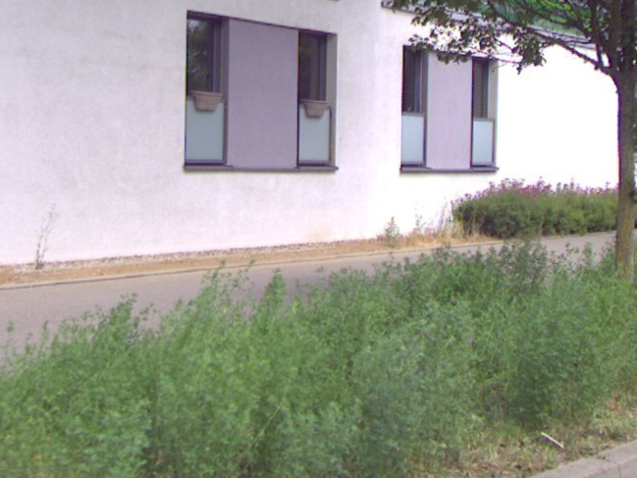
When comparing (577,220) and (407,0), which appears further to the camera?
(577,220)

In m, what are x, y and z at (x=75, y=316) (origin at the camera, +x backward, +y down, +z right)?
(-8.90, 0.69, -2.26)

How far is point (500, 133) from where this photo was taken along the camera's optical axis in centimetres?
2107

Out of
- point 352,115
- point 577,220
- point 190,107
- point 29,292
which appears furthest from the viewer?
point 577,220

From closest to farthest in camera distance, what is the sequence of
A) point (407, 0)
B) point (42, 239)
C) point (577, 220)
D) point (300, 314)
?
point (300, 314) < point (407, 0) < point (42, 239) < point (577, 220)

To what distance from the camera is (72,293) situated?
10104mm

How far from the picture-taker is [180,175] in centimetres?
1406

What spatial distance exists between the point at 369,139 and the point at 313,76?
153 centimetres

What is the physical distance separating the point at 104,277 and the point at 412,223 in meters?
8.69

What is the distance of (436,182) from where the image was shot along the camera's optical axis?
1926 cm

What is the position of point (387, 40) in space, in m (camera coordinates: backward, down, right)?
(-17.72, -3.48, 1.21)

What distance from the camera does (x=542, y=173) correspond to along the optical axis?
74.0 feet

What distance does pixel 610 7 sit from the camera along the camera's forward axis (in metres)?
8.79

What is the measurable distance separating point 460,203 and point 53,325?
38.8 ft

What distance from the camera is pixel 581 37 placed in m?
9.42

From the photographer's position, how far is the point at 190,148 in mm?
14271

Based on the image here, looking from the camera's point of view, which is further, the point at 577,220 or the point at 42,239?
the point at 577,220

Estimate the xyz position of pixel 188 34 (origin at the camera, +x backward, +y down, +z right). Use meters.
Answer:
(-16.28, -3.34, -2.21)

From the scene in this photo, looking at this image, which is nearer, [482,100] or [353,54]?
[353,54]

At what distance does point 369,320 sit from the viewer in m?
8.00

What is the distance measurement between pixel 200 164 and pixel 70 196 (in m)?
2.57

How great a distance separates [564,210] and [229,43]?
870cm

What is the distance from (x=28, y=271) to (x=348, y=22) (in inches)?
306
